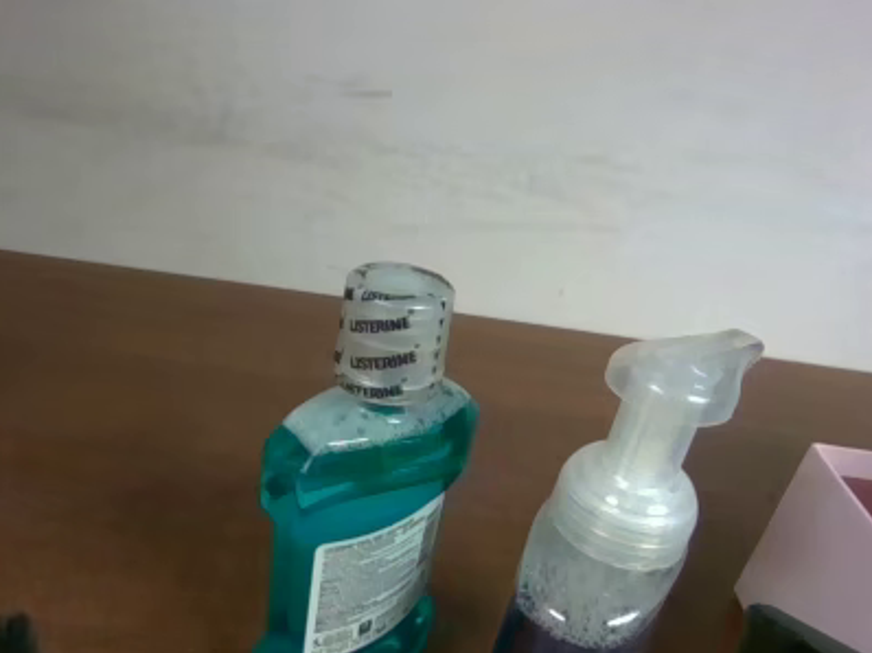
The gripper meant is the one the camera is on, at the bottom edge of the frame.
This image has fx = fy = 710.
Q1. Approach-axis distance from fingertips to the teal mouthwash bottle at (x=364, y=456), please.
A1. 105 millimeters

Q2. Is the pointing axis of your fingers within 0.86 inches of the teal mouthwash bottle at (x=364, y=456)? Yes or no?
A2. no

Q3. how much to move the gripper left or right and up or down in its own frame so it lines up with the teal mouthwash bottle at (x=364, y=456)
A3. left by 8 millimeters, then down by 34 millimeters

